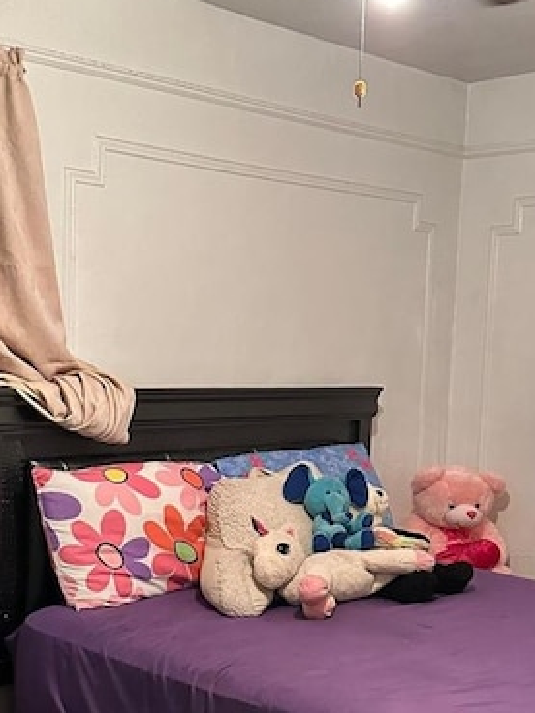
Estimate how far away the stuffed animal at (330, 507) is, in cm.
349.0
